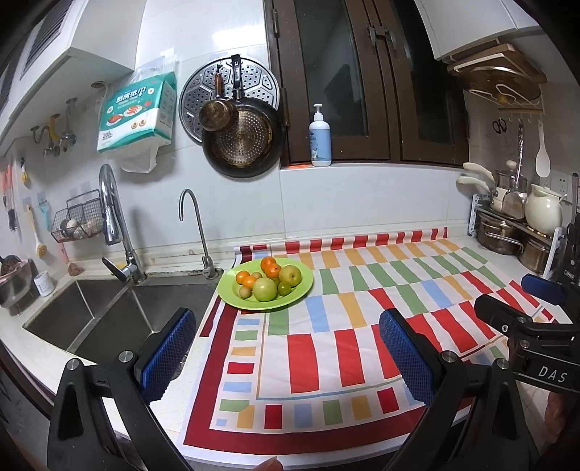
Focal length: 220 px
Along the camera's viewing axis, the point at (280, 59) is 52.2 cm out.
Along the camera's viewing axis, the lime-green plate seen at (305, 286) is 47.4 cm out.
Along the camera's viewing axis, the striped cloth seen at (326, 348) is 32.8 cm out.
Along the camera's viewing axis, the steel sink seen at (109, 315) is 44.6 cm out.
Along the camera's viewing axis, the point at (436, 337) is 29.8 cm out.
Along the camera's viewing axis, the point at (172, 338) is 8.3 cm out.
